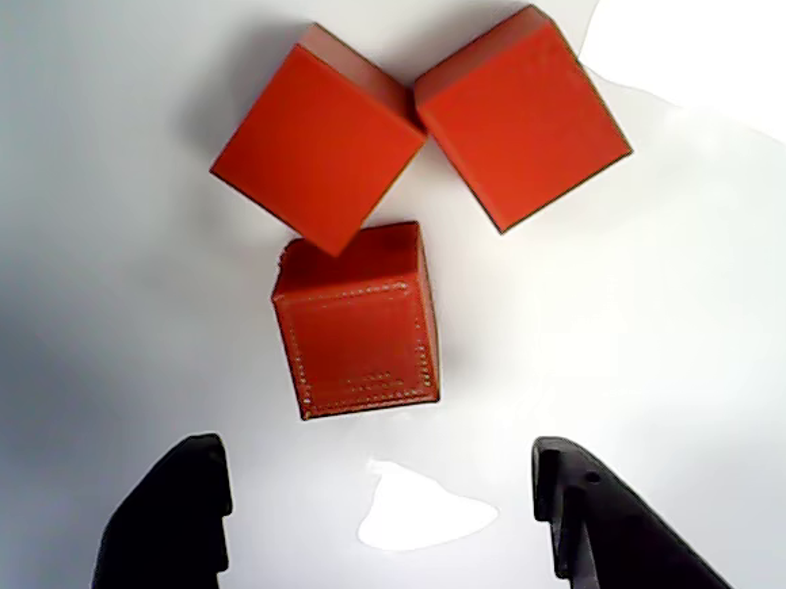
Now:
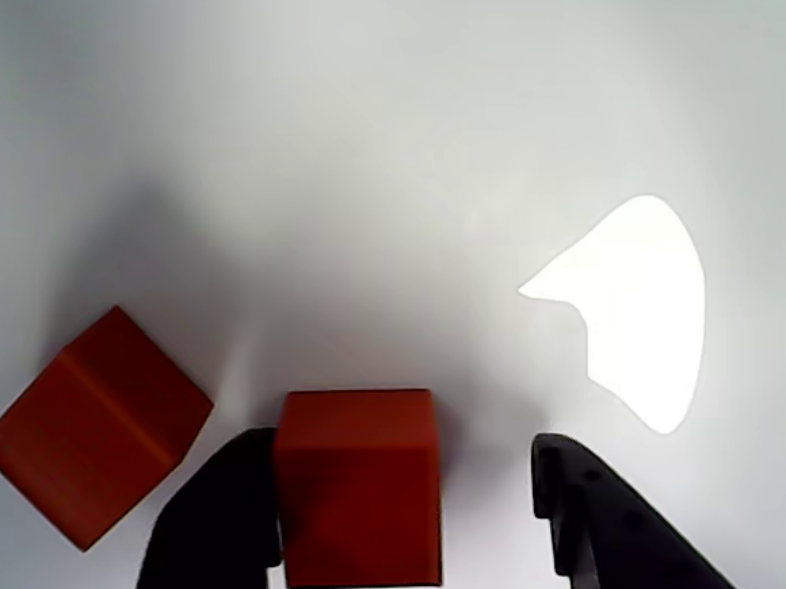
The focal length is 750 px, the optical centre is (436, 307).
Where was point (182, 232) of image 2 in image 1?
out of view
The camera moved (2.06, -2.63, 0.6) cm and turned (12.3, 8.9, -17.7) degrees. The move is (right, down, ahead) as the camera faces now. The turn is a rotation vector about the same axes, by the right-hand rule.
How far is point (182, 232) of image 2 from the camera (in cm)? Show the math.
Same point in image 1: out of view, so can't triangulate
Depth by eye ≈ 10.8 cm
